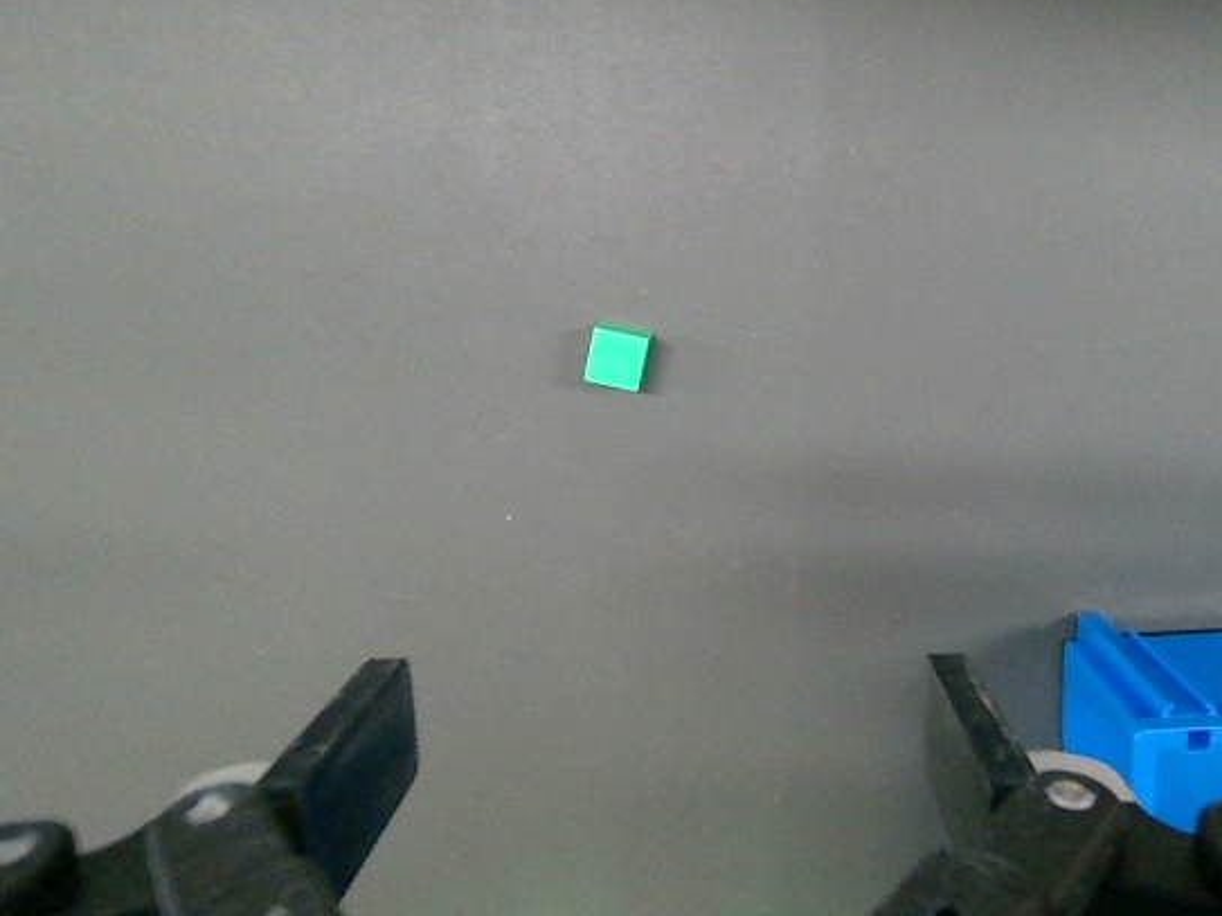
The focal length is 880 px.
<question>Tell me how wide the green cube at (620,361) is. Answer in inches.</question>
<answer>About 1.5 in</answer>
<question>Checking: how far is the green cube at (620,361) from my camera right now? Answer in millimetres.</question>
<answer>About 562 mm</answer>
